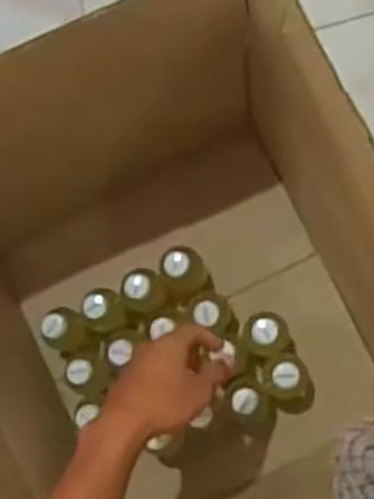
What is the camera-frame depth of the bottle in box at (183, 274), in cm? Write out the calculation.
Edge pixels: (172, 247), (195, 296)
True span parallel to the image plane ~ 6.4 cm
Apparent span = sqrt((195 - 172)**2 + (296 - 247)**2) = 54 px
Focal length ~ 780 px
Distance from the camera = focal length * true span / apparent span = 780 * 6.4 / 54 = 92.4 cm
